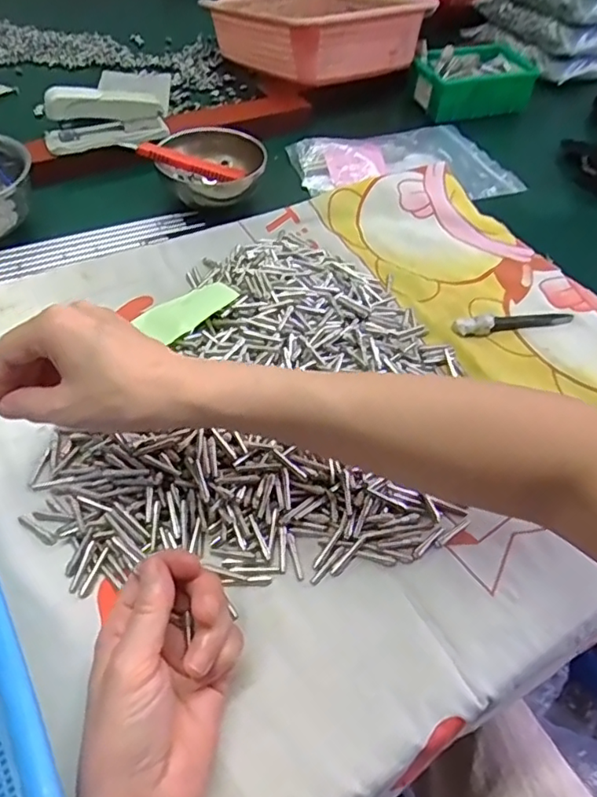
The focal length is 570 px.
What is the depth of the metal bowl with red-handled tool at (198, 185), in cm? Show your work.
Opposite edges: (153, 163), (266, 163)
Real size across the line of sight ≈ 11.4 cm
Size in pixels = 266 − 153 = 113 px
Distance = focal length × real size ÷ size in pixels = 570 × 11.4 ÷ 113 = 57.5 cm
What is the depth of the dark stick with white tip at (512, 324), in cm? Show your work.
Opposite edges: (452, 325), (569, 322)
Real size across the line of sight ≈ 10.0 cm
Size in pixels = √((569 − 452)² + (325 − 322)²) = 117 px
Distance = focal length × real size ÷ size in pixels = 570 × 10.0 ÷ 117 = 48.7 cm
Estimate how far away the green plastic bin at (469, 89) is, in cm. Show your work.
Opposite edges: (413, 89), (538, 75)
Real size across the line of sight ≈ 16.7 cm
Size in pixels = √((538 − 413)² + (89 − 75)²) = 126 px
Distance = focal length × real size ÷ size in pixels = 570 × 16.7 ÷ 126 = 75.5 cm
